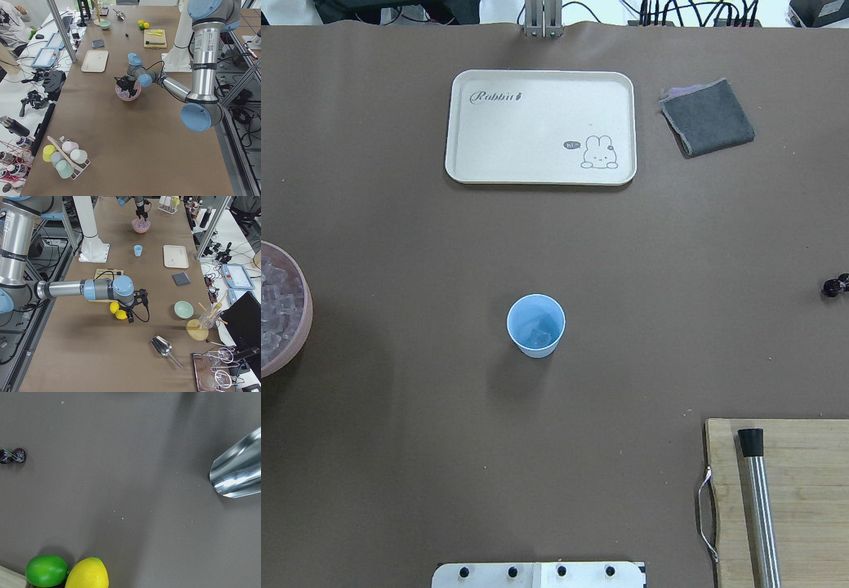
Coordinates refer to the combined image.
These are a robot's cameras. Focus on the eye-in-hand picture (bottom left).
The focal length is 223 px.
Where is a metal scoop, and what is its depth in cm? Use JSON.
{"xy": [250, 459], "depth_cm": 35.3}
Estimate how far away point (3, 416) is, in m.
0.434
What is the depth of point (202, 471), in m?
0.382
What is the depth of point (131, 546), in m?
0.387
